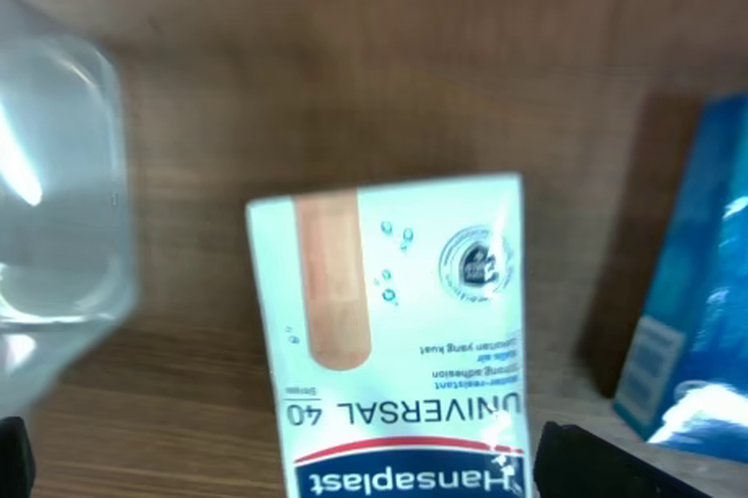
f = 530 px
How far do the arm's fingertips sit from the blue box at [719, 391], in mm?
145 millimeters
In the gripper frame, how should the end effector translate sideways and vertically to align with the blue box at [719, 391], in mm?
right: 129 millimeters; down: 34 millimeters
